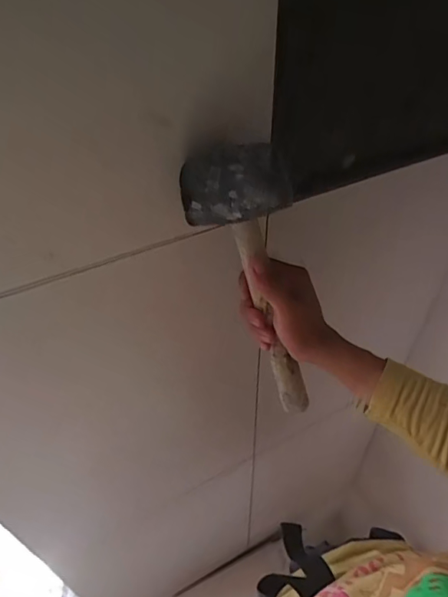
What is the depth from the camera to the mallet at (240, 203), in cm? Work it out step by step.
Edges: (264, 143), (286, 411)
True span parallel to the image plane ~ 27.5 cm
Span in the image = sqrt((286 - 264)**2 + (411 - 143)**2) = 269 px
Focal length ~ 470 px
Depth = focal length * true span / span in the image = 470 * 27.5 / 269 = 48.0 cm
